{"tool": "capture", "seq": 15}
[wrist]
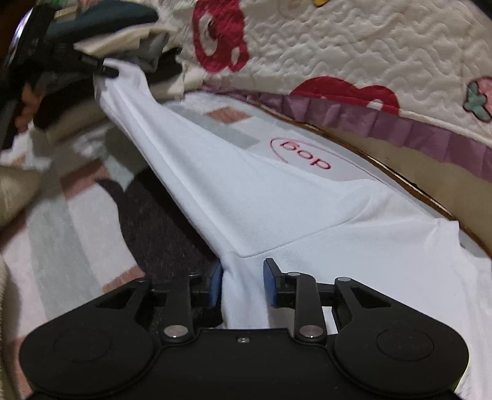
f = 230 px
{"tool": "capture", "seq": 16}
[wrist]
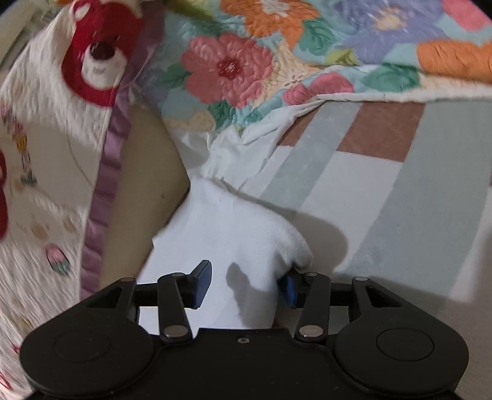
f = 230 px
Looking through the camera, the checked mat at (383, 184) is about 12.6 centimetres away.
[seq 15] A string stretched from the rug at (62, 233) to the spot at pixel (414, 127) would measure 45.9 centimetres.
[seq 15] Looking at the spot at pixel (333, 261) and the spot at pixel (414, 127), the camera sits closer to the spot at pixel (333, 261).
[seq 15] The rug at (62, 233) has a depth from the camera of 18.4 centimetres.
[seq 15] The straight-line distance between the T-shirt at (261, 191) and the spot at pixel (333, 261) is 8.2 centimetres.
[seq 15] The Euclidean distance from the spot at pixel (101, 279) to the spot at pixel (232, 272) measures 11.2 centimetres.
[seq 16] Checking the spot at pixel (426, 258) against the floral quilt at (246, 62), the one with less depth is the spot at pixel (426, 258).
